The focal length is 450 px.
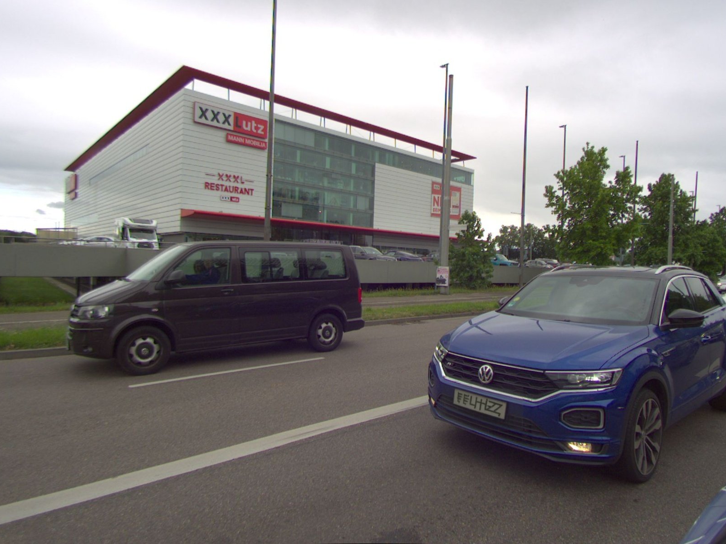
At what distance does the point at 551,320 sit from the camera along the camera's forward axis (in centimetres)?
380

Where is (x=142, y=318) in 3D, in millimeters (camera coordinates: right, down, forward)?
(-3090, 635, 6418)

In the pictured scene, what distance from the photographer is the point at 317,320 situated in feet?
26.5

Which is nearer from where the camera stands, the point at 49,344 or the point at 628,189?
the point at 49,344

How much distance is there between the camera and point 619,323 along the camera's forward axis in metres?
3.76

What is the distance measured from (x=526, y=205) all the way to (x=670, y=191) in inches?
1046

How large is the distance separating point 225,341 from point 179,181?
69.2m

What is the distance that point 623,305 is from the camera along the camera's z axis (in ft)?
15.2

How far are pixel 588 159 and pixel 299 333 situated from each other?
3258 centimetres

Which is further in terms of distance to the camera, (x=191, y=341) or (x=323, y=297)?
(x=323, y=297)

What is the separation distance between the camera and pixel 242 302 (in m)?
7.23

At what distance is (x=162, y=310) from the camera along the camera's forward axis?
6.58 metres

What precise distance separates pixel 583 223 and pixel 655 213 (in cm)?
1662

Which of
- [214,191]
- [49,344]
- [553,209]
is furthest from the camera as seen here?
[214,191]

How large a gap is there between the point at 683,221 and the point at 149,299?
4835 cm

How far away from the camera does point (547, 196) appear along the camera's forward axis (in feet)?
111

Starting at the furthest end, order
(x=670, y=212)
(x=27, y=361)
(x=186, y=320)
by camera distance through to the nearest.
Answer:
(x=670, y=212)
(x=27, y=361)
(x=186, y=320)

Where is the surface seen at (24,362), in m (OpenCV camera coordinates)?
(-5.26, 1.36, 7.15)

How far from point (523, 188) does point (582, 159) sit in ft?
34.6

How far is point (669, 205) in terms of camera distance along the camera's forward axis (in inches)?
1674

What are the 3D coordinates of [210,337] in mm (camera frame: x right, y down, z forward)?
(-2322, 960, 6944)

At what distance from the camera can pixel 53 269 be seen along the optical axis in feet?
63.5
